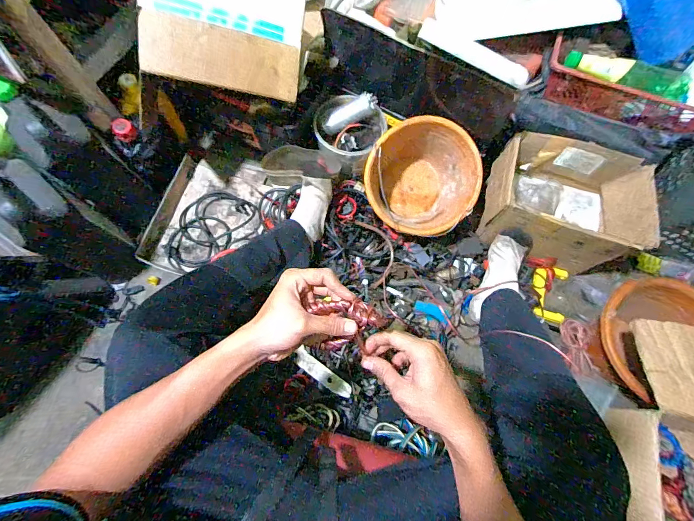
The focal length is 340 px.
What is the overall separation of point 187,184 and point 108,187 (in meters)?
0.191

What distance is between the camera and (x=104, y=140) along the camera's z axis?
70.7 centimetres

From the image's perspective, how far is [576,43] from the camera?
0.700 meters

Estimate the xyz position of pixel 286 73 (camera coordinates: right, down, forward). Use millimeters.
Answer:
(-113, -350, 630)

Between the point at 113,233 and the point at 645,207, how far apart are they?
116.4 cm

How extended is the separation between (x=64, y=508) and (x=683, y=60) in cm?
123.8

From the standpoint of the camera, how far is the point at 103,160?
2.325 ft

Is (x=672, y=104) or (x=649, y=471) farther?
(x=672, y=104)

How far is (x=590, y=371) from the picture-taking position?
74.8cm

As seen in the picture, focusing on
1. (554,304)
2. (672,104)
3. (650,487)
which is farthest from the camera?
(554,304)

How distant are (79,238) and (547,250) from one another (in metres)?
1.030

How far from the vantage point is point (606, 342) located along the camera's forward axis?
66.3 centimetres

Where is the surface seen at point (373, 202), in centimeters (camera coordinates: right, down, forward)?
(5.9, -12.8, 74.3)

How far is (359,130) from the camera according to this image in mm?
815

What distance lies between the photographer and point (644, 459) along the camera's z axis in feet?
1.719

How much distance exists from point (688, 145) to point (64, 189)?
125.4 centimetres

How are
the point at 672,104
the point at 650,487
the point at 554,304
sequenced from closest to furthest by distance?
the point at 650,487 < the point at 672,104 < the point at 554,304

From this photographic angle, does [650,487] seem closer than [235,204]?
Yes

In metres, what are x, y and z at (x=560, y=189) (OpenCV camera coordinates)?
(0.530, -0.174, 0.831)

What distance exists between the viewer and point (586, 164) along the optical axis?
767 millimetres

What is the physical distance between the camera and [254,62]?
60.5 centimetres

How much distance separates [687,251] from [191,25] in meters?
1.098

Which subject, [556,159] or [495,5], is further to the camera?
[556,159]
